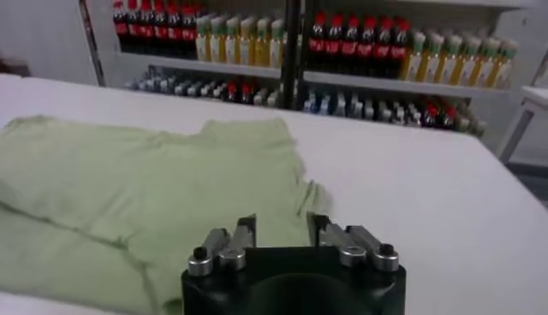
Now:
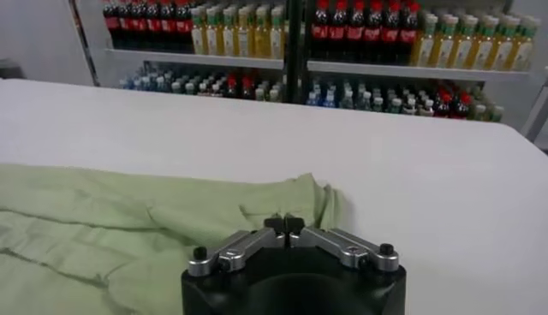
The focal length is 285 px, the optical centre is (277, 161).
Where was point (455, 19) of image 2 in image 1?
[441, 39]
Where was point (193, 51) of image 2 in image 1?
[197, 58]
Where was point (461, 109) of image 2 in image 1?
[446, 123]
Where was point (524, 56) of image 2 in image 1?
[504, 75]
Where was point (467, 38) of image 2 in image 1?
[453, 56]
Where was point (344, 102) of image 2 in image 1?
[337, 111]
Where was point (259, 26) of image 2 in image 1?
[259, 38]
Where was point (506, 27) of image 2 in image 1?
[488, 48]
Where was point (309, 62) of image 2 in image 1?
[305, 73]
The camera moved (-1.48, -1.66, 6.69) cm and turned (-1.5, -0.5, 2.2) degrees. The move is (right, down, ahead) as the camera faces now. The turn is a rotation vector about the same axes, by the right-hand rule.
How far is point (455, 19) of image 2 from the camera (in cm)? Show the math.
Match in image 1: (441, 39)
Lens distortion: small
Corrected for the turn = (441, 39) rotated by (1.5, 0.5, -2.2) degrees = (441, 23)
Disparity in x = 441 - 455 = -14 px
Pixels from centre = 441 - 277 = 164 px
Depth = (focal length * move right - pixels from centre * move ahead) / disparity = (285 * (-1.48) - 164 * 6.69) / (-14) = (-421.8 - 1097.16) / (-14) = -1518.96 / (-14) = 108.5 cm
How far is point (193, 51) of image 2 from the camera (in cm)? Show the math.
Match in image 1: (197, 58)
Lens distortion: small
Corrected for the turn = (197, 58) rotated by (1.5, 0.5, -2.2) degrees = (195, 53)
Disparity in x = 195 - 193 = 2 px, too small to triangulate
Estimated depth: about 132.9 cm
